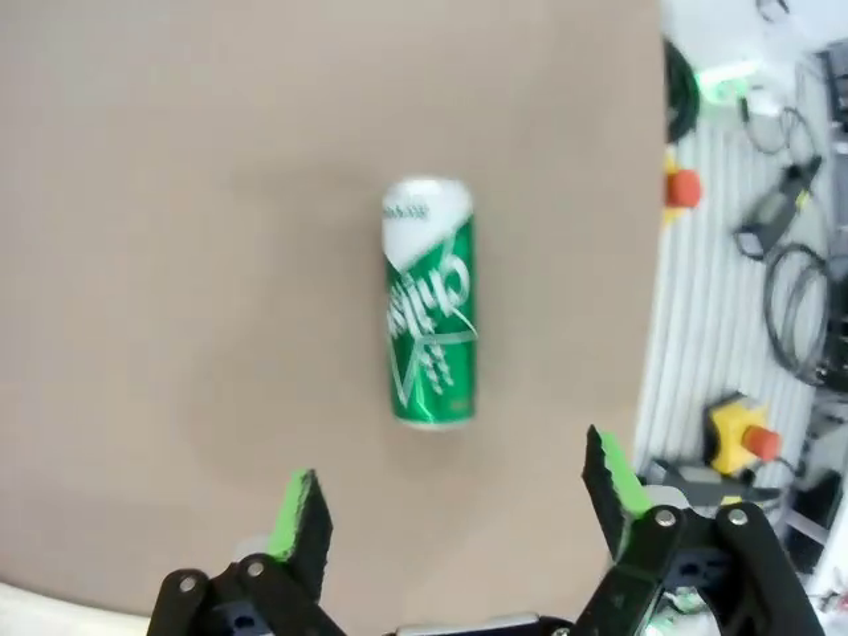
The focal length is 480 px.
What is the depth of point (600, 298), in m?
0.33
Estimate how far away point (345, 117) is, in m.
0.28
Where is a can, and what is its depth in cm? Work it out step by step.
Location: (429, 305)
Endpoints: (426, 176), (434, 428)
Span in pixels = sqrt((434 - 426)^2 + (428 - 176)^2) = 252 px
True span: about 13.6 cm
Distance from the camera = focal length * true span / span in pixels = 480 * 13.6 / 252 = 25.9 cm
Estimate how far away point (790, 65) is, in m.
0.37
